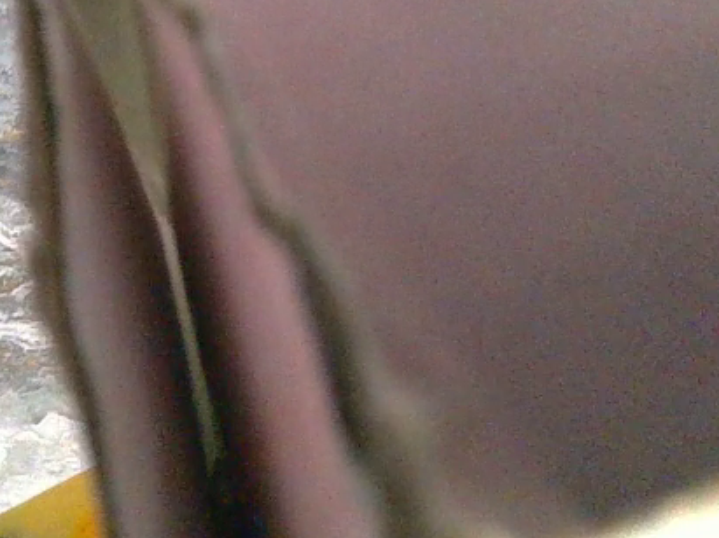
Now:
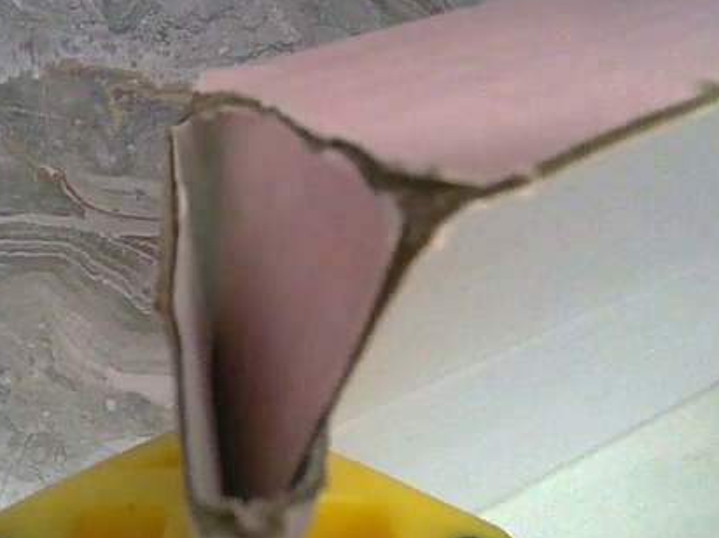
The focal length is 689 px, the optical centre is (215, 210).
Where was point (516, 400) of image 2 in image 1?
out of view
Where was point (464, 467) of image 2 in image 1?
out of view
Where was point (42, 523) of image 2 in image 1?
on the gripper
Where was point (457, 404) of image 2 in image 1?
out of view
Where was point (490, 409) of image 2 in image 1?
out of view
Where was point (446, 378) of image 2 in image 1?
out of view
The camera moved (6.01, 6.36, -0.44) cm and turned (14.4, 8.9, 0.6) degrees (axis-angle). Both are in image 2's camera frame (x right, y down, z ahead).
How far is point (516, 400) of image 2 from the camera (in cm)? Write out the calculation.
Same point in image 1: out of view, so can't triangulate
Depth ≈ 13.8 cm
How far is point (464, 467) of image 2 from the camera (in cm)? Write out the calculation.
Same point in image 1: out of view, so can't triangulate
Depth ≈ 13.9 cm
